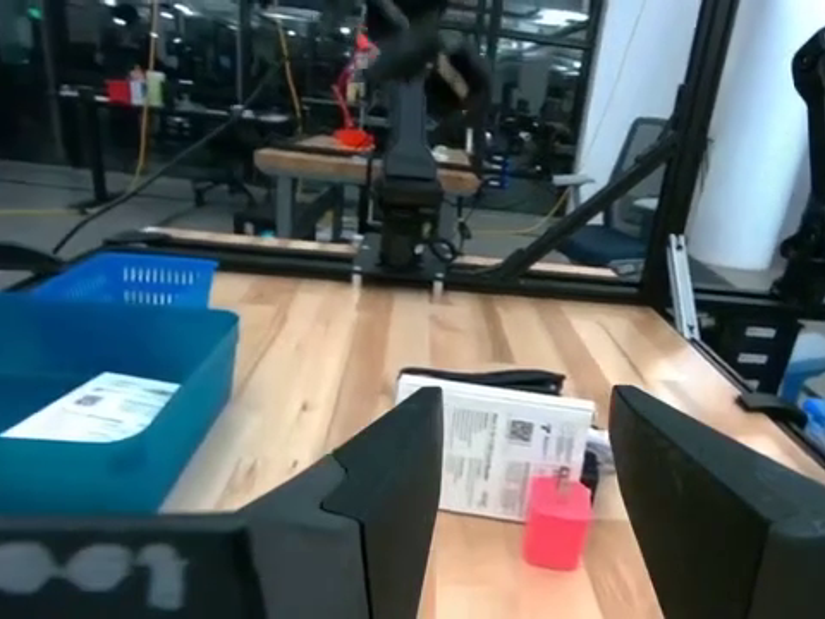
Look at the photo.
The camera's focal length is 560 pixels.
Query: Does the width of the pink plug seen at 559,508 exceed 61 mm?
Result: No
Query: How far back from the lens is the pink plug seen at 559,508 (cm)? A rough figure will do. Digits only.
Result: 31
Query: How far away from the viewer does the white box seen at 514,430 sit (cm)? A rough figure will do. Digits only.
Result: 33
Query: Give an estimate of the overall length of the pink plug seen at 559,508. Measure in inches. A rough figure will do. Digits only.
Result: 2
